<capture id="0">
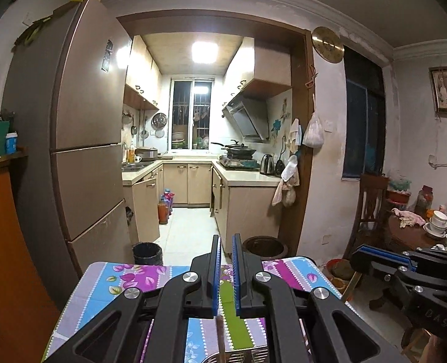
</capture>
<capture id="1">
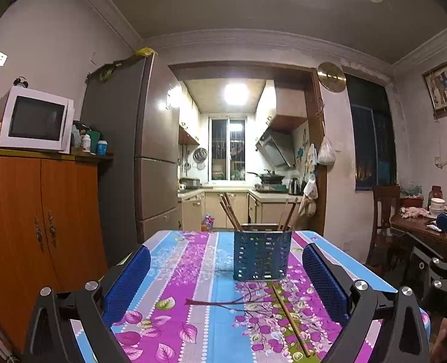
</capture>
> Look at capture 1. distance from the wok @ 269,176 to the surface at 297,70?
1.4 m.
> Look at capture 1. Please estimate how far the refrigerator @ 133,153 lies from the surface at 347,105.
2.0 m.
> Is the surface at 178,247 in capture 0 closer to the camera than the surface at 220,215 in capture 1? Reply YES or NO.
YES.
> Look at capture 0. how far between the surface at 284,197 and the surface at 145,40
2.2 m.
